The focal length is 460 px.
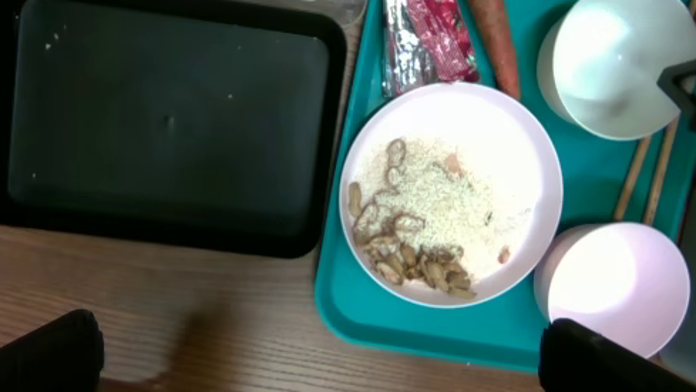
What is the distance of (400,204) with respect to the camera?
0.389 meters

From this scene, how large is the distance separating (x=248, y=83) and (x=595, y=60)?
0.962 feet

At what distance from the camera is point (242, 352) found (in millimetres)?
404

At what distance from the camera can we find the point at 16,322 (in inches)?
14.88

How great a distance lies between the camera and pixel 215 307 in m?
0.395

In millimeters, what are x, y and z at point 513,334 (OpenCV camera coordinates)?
(149, 125, 432)

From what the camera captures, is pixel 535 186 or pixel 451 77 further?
pixel 535 186

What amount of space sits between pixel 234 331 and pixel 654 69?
1.367 ft

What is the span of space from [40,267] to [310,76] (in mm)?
276

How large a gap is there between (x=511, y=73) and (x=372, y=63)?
114 millimetres

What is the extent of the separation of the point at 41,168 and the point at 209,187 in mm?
137

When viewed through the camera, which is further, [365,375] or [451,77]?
[365,375]

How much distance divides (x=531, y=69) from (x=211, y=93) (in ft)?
0.884

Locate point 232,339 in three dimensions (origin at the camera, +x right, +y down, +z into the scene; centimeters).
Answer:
(-10.0, 12.4, 40.1)

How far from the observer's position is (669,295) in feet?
1.311

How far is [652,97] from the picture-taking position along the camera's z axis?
1.282 ft

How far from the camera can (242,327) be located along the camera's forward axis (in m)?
0.400

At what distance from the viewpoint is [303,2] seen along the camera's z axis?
0.343 metres

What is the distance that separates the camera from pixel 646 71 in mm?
393

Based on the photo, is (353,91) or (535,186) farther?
(535,186)

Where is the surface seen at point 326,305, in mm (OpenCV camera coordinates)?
(-19, 93, 399)
